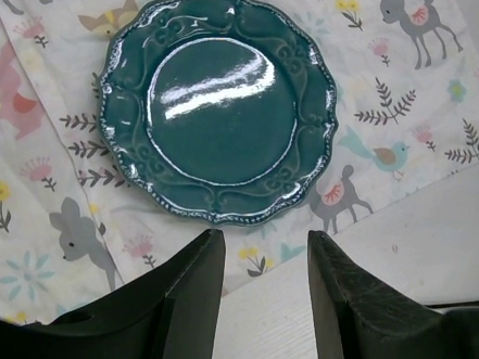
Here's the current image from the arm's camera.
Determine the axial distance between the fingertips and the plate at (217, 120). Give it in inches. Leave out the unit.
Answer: 7.9
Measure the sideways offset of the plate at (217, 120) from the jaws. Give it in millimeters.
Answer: 48 to the left
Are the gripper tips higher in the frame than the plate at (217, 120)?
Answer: no
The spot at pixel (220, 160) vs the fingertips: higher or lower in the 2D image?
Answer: higher
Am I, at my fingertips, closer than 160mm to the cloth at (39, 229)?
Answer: no
